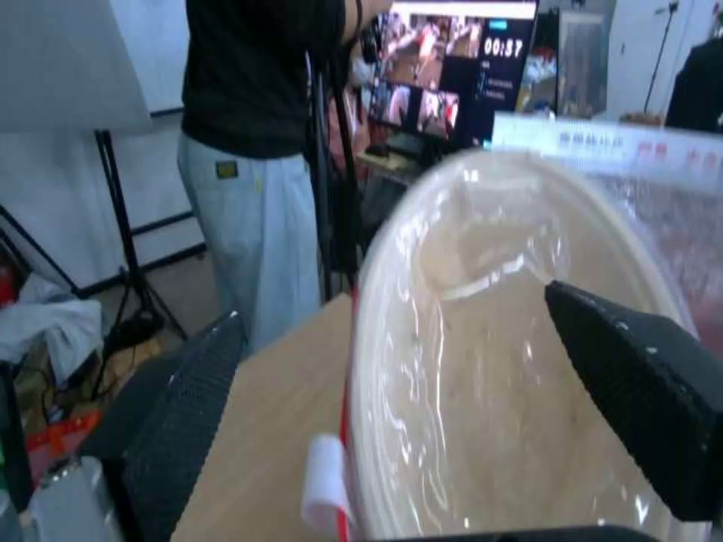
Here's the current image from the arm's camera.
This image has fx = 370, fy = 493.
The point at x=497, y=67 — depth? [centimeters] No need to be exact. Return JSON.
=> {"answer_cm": 111}
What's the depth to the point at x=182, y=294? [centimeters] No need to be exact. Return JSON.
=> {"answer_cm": 213}
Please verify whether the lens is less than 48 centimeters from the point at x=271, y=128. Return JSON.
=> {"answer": false}
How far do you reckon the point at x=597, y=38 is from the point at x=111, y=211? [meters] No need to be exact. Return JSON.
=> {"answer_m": 2.71}
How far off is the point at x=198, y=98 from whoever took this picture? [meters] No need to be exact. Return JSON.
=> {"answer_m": 0.80}
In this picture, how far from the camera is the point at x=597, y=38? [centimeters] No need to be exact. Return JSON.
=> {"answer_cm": 157}
